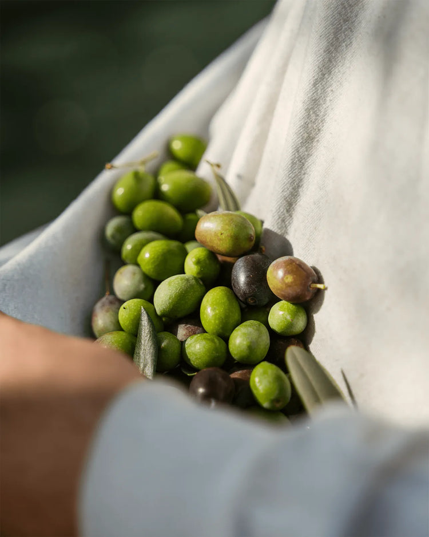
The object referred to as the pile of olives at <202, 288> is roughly 11.5 cm long.
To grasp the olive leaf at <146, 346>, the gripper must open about 0.8 cm.
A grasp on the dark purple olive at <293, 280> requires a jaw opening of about 1.5 cm.
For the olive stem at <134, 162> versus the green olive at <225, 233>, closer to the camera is the green olive.
